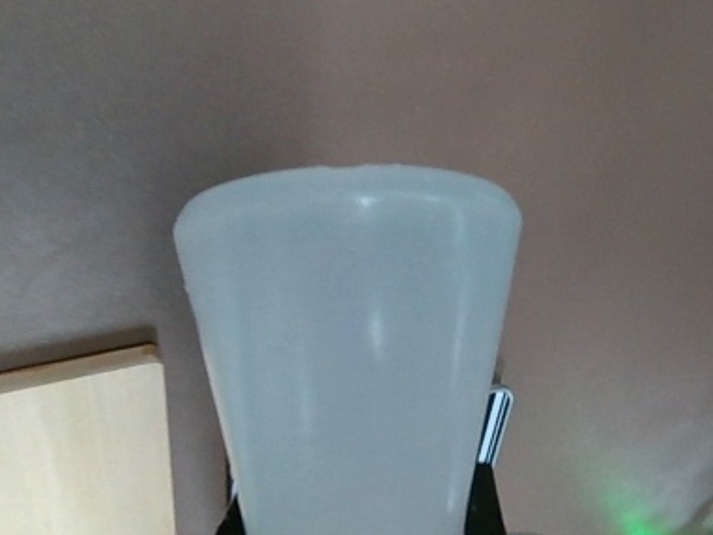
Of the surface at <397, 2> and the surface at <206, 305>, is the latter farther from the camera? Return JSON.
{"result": false}
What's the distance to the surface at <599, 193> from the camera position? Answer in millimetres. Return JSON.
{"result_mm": 463}
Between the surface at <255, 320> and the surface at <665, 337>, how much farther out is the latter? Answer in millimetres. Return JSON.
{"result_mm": 477}
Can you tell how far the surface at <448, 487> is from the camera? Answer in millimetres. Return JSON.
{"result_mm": 132}
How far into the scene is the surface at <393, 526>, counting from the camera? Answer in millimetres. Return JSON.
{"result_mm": 128}
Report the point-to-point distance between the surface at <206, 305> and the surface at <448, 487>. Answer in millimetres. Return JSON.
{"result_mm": 56}
